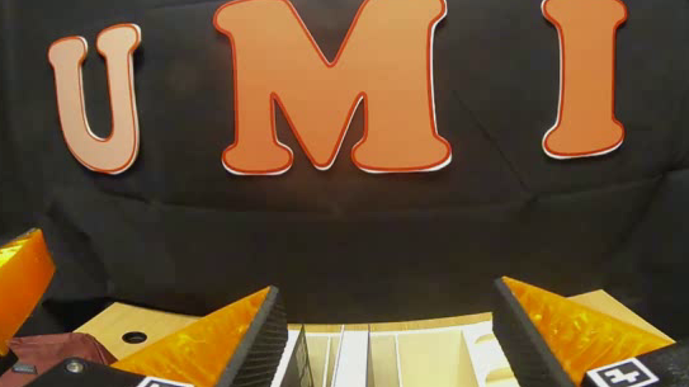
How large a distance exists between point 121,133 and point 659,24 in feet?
3.296

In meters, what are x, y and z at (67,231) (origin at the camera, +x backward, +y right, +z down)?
(-0.797, -0.641, 0.140)

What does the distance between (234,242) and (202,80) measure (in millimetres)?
336

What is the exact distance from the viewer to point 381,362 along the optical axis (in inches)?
19.54

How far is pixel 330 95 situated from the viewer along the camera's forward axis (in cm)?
59.2

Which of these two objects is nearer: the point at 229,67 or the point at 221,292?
the point at 229,67

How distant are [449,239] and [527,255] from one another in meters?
0.165

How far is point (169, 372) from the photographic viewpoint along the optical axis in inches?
3.83

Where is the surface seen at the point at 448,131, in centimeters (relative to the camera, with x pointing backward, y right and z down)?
(-59.7, 15.8, -10.4)

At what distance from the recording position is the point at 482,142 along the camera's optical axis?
0.600 meters

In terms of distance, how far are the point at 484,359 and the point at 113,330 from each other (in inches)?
29.81

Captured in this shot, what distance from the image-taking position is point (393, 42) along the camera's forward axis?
1.810 ft

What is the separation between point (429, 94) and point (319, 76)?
0.168 meters

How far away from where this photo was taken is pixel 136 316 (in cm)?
83.5

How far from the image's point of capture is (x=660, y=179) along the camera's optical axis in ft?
1.980

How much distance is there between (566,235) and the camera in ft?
2.229

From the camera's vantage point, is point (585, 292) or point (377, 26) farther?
point (585, 292)

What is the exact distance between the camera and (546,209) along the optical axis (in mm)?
647

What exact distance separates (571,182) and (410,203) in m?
0.280

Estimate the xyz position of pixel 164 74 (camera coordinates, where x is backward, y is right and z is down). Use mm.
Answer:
(-632, -317, -219)

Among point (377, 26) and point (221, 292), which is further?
point (221, 292)
